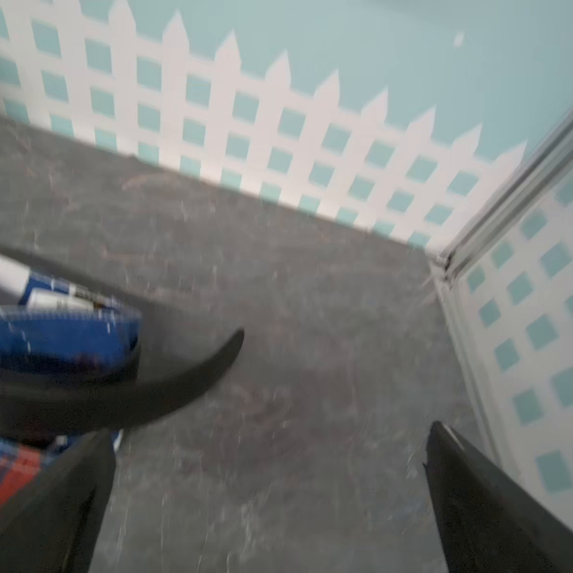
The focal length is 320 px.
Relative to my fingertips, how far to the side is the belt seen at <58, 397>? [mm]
116 millimeters left or so.
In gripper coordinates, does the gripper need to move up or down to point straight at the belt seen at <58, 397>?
Shift down.
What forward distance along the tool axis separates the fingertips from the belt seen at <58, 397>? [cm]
About 7.1 centimeters, forward only.
